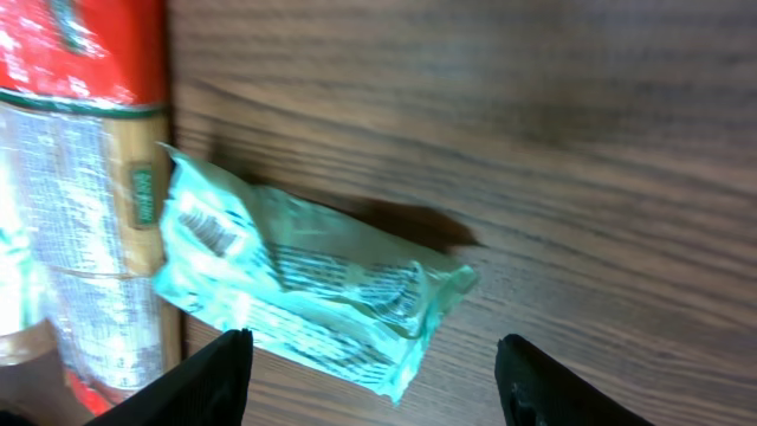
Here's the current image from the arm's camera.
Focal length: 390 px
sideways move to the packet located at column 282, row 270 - Left 0.03 m.
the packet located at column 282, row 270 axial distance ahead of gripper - 0.05 m.
